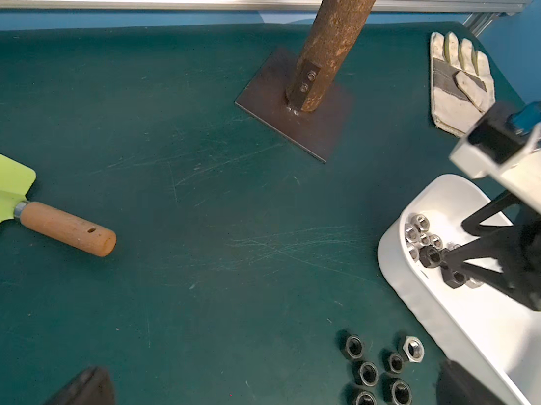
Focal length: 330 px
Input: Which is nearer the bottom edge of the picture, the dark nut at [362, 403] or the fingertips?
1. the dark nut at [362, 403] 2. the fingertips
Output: 1
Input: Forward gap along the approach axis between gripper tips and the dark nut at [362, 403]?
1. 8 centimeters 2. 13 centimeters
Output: 2
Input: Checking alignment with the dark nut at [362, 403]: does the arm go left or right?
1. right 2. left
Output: 1
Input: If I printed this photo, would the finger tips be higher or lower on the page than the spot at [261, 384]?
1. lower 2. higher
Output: 2
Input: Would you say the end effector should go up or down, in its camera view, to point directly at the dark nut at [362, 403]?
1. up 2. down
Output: 2
